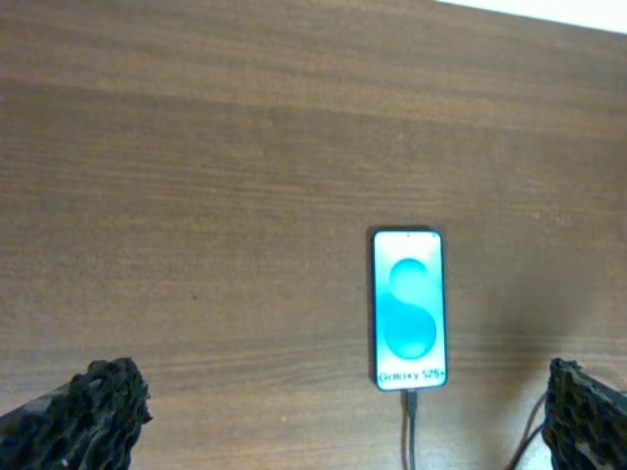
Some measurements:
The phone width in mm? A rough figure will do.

Approximately 75 mm.

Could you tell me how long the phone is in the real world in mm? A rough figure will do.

Approximately 158 mm.

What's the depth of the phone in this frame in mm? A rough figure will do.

Approximately 431 mm.

